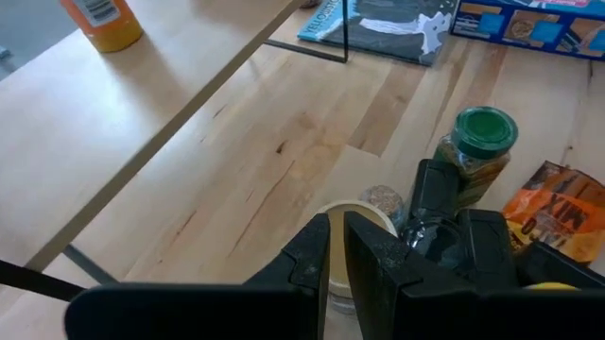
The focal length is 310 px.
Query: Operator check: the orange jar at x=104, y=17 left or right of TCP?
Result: Left.
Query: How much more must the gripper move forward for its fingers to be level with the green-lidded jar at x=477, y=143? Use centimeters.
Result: 12.4 centimeters.
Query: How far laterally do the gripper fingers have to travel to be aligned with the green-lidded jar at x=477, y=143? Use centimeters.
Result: 11.9 centimeters right.
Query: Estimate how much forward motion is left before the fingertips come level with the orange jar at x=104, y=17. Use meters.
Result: 0.189 meters.
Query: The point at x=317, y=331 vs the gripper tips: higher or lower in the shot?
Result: Lower.
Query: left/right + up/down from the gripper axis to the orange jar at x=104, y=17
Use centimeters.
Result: 18.1 centimeters left, 9.2 centimeters up.
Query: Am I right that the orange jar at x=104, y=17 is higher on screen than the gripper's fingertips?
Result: Yes.
